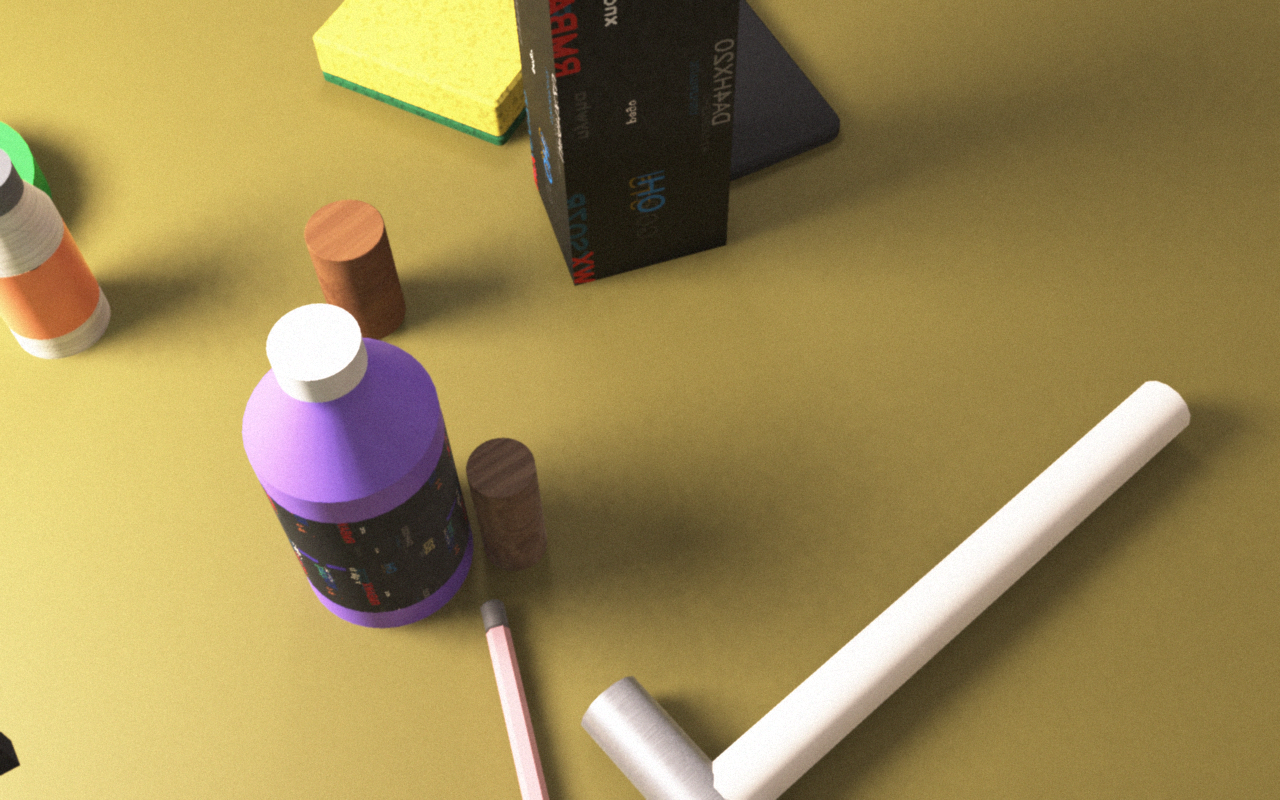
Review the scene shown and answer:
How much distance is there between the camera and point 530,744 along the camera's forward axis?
20.53 inches

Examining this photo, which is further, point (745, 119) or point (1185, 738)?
point (745, 119)

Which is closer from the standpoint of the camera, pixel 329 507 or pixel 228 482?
pixel 329 507

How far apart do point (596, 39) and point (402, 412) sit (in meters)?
0.163

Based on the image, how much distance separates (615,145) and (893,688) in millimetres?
243

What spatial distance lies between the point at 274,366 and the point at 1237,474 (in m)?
0.395

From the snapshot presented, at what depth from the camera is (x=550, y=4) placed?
508 mm

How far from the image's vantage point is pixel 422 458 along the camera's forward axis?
0.480m

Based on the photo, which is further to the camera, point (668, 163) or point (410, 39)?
point (410, 39)

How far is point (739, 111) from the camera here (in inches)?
27.37

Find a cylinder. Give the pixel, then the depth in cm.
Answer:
[356,265], 58.8 cm

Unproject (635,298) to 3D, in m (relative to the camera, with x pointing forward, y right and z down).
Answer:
(0.644, -0.002, -0.046)

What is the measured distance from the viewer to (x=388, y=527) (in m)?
0.493

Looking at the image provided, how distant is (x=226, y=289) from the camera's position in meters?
0.651

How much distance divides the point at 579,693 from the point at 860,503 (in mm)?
141

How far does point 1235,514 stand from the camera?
0.578 metres

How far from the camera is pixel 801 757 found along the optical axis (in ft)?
1.652

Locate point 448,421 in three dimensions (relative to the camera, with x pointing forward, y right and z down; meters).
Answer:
(0.609, -0.083, 0.009)
